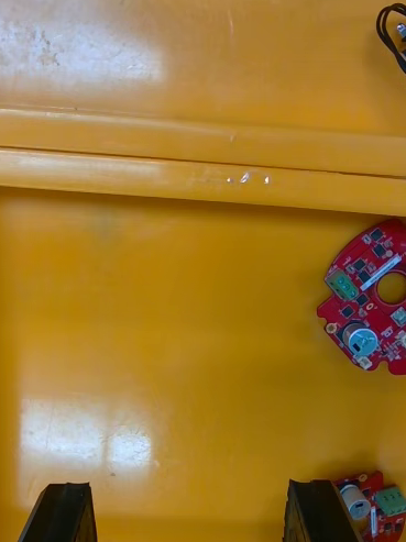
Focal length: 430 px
The image puts the spot at pixel x=175, y=407 at a depth of 10.9 inches.
In the real scene, the spot at pixel x=175, y=407 and the spare boards @ x=393, y=298 are separated by 5.9 inches, point to point.
Relative to the camera, the spare boards @ x=393, y=298 sit at a depth of 10.2 inches.
The spot at pixel x=373, y=508 lies at a distance from the spot at pixel x=92, y=142 of about 11.5 inches.
The estimated depth of the spot at pixel x=92, y=142 from the camera is 6.8 inches.
The estimated distance from the spot at pixel x=340, y=448 to the spot at pixel x=92, y=87 is 10.6 inches.
